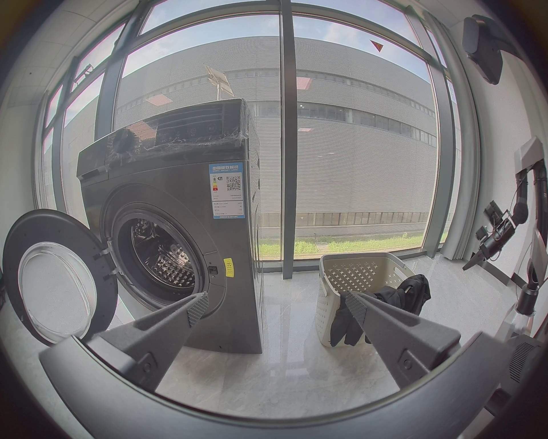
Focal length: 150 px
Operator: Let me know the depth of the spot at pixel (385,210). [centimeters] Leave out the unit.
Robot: 95.5
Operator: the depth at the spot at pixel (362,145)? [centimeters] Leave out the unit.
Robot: 81.7
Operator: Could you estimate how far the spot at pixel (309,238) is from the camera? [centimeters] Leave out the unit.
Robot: 101.3
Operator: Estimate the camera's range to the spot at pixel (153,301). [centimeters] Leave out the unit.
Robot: 38.7
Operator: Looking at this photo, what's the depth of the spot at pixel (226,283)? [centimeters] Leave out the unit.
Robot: 35.2
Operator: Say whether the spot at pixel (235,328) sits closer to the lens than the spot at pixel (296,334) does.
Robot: yes
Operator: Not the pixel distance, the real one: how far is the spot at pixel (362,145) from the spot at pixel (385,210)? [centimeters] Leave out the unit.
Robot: 51.3
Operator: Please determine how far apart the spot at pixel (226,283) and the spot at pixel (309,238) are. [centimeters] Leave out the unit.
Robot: 75.8
